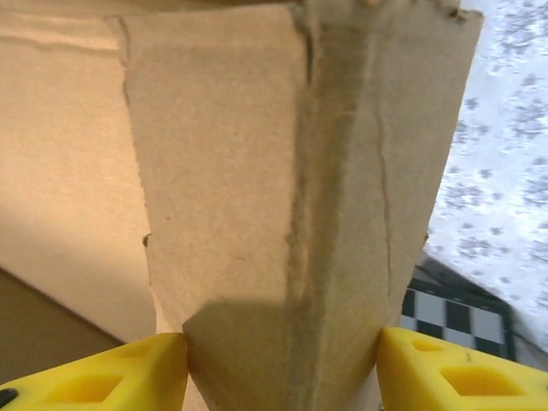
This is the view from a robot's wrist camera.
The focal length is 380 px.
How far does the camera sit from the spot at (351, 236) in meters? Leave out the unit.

0.064

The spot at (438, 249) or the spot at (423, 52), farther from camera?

spot at (438, 249)

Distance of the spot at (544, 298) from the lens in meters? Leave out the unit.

0.481

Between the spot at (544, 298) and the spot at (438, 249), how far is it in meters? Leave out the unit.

0.141

